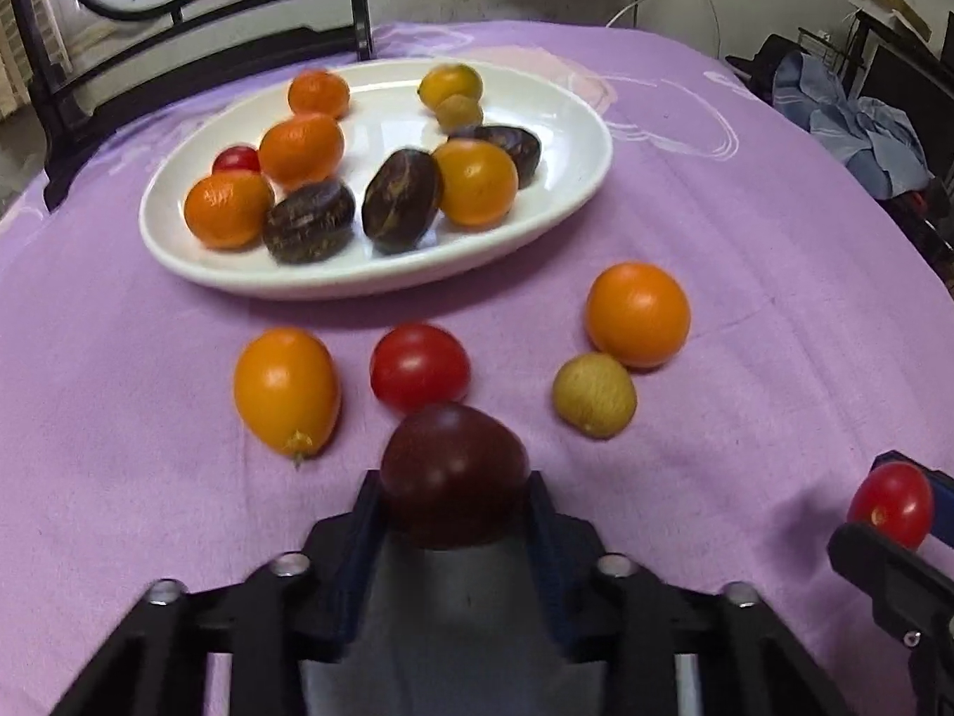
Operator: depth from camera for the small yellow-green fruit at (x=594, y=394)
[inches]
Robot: 4.9 in
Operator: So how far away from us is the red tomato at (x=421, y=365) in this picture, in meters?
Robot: 0.126 m
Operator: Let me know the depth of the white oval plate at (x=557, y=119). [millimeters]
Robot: 223 mm
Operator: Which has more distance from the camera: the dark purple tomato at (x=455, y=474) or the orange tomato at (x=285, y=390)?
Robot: the orange tomato
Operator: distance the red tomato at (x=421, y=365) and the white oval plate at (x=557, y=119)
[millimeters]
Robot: 195 mm
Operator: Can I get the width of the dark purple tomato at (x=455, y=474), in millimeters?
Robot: 37 mm
